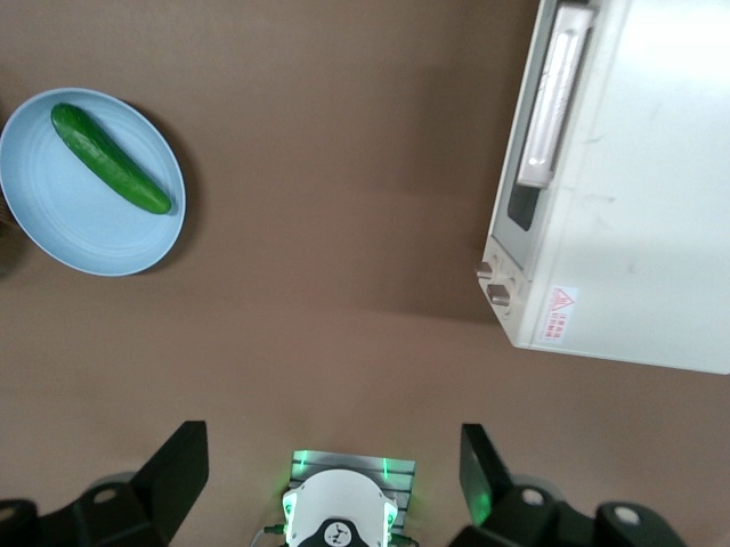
### What's the depth of pixel (481, 196) in this frame? Round it. Write numbers in words.
fifty-five centimetres

### how far is pixel (619, 119) from pixel (481, 196) in real life
Round it. Write numbers in words.
twenty-three centimetres

### Of pixel (619, 119) and pixel (570, 389), which has the smaller depth?
pixel (619, 119)

### Camera-to-pixel (463, 458) range? Round it. Write numbers in words.
thirteen centimetres

### From this vantage point, how far off is pixel (601, 513)? Round it. Write numbers in words.
nine centimetres

### What depth would a depth sensor at the camera report for pixel (472, 218)? Round it. Write numbers in words.
fifty-six centimetres

### does the camera sit more than 20 centimetres from pixel (708, 94)
(yes/no)
yes

